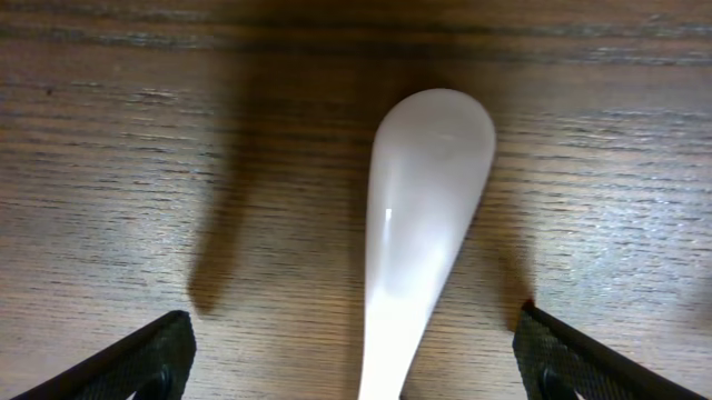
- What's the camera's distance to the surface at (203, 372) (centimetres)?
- 11.7 cm
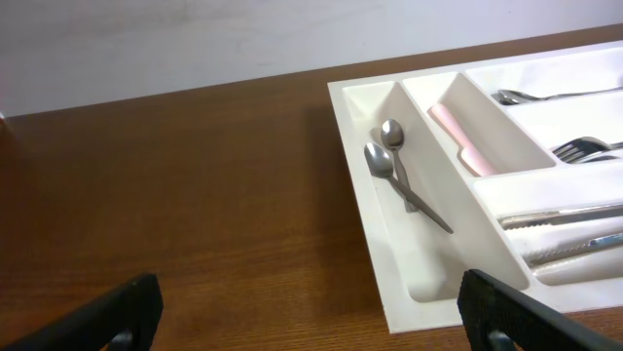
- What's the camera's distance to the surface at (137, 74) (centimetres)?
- 57.7 cm
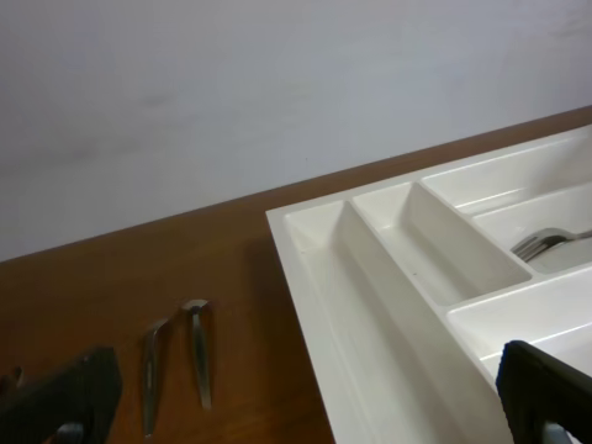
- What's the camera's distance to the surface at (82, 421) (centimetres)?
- 8.3 cm
